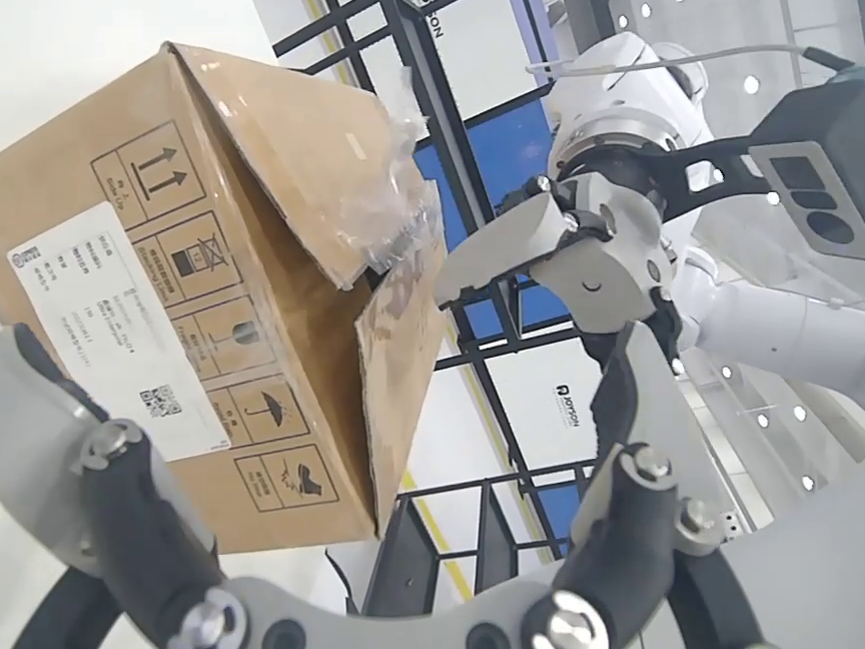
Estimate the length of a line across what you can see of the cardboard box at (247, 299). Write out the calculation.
Actual size ≈ 22.3 cm
Endpoints: (108, 85), (387, 514)
Apparent size = √((387 - 108)² + (514 - 85)²) = 512 px
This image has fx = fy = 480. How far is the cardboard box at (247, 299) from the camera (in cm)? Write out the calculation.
Distance from the camera = focal length · actual size / apparent size = 480 · 22.3 / 512 = 20.9 cm
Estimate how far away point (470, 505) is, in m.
2.568
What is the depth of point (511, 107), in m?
2.658
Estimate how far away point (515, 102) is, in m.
2.647
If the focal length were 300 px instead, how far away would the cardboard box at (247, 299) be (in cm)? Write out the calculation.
Distance from the camera = focal length · actual size / apparent size = 300 · 22.3 / 512 = 13.1 cm
